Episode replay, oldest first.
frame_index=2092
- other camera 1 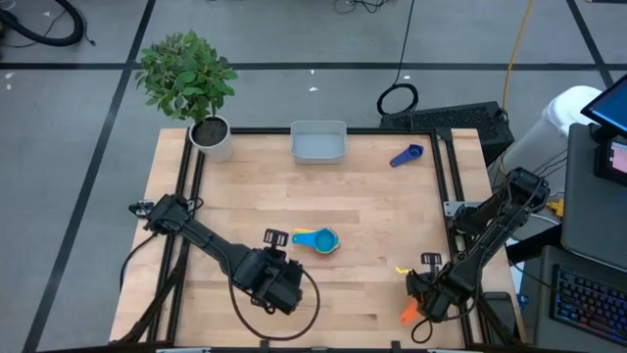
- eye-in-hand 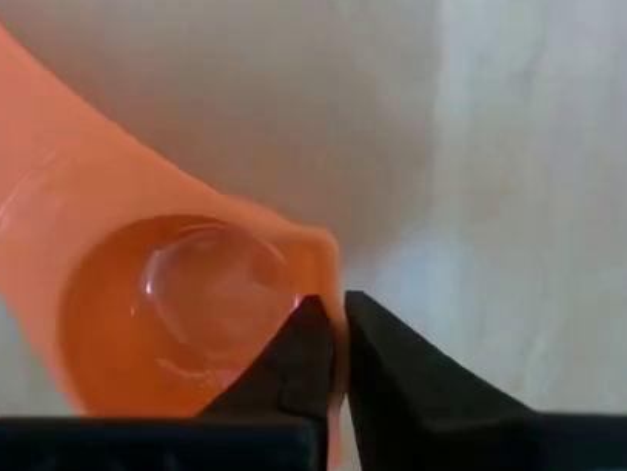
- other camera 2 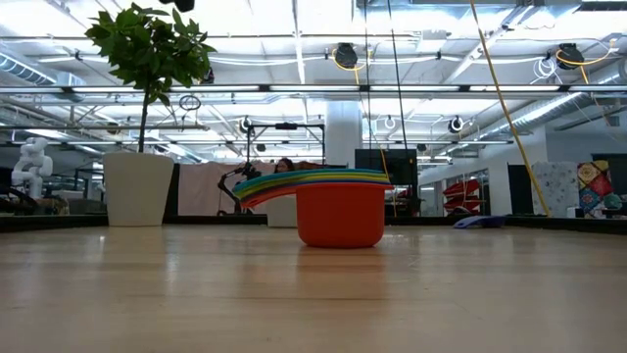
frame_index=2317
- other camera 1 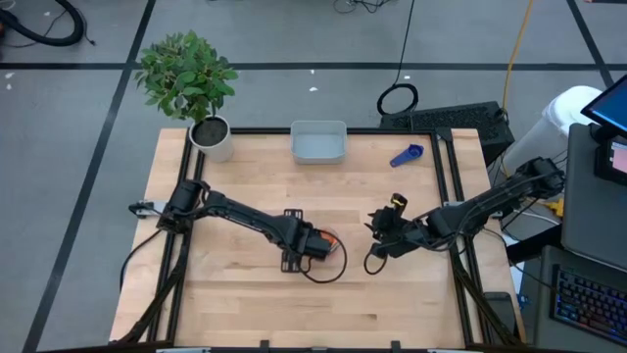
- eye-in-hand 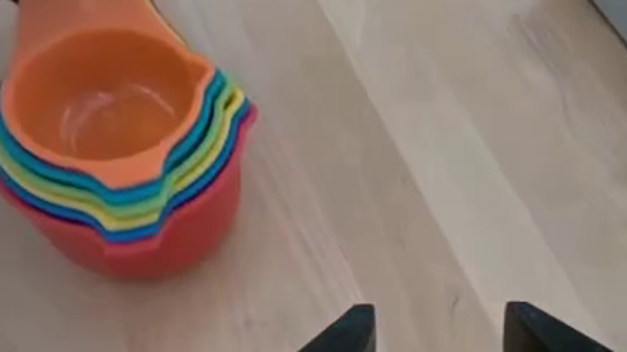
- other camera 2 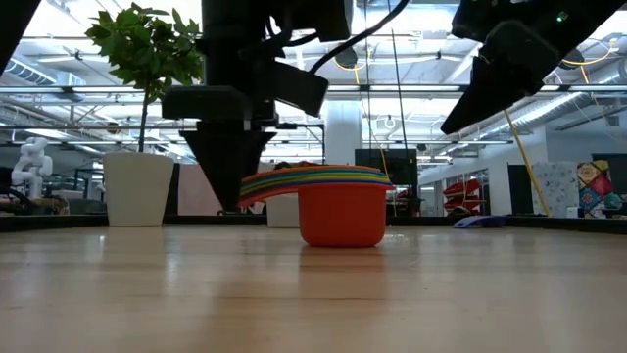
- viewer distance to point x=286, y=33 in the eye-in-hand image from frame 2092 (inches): 4.1
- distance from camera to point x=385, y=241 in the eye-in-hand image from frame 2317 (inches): 9.8
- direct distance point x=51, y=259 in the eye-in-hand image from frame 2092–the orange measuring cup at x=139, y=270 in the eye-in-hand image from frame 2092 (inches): 0.8
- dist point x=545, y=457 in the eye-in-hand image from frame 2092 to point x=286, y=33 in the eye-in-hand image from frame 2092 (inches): 3.7
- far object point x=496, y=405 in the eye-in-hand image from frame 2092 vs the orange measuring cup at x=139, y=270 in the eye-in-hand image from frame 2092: orange measuring cup at x=139, y=270 in the eye-in-hand image from frame 2092
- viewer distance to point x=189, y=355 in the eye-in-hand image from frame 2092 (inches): 4.6
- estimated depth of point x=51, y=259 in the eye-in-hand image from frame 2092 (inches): 3.8
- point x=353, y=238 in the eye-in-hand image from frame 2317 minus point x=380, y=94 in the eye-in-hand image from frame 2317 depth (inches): -1.9
